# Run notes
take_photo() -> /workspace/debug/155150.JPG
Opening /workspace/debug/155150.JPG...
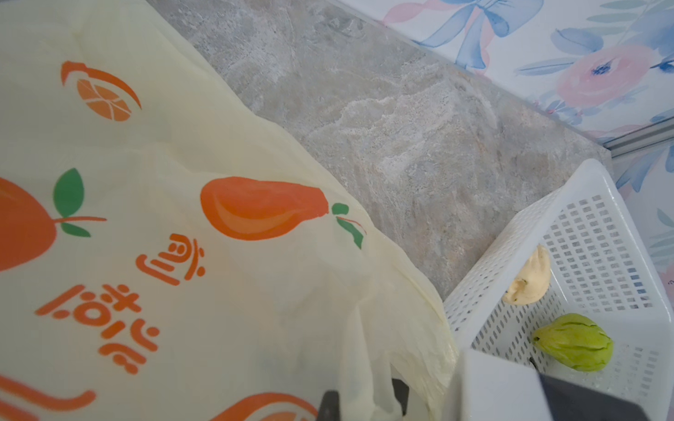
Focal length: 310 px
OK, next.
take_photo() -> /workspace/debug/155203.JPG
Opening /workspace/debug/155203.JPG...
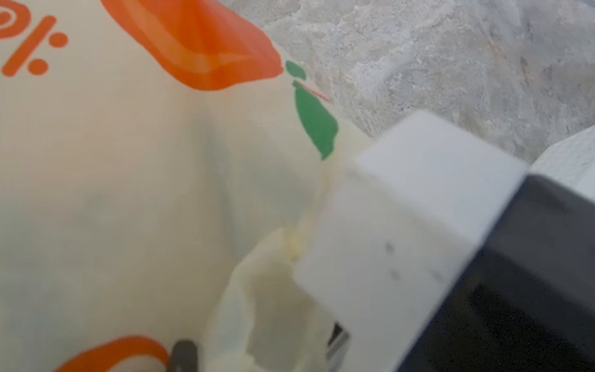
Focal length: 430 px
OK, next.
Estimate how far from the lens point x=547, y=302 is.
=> 5.7cm.
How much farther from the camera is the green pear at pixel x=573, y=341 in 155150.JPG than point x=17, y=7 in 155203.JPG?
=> 25.8cm.
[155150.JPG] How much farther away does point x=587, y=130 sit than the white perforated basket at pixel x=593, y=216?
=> 20.2cm.
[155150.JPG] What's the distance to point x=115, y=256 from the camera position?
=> 17.9cm.
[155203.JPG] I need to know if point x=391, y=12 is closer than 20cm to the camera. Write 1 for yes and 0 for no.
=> 0
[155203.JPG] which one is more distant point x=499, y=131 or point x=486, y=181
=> Point x=499, y=131.
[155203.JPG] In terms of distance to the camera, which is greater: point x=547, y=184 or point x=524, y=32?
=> Point x=524, y=32.
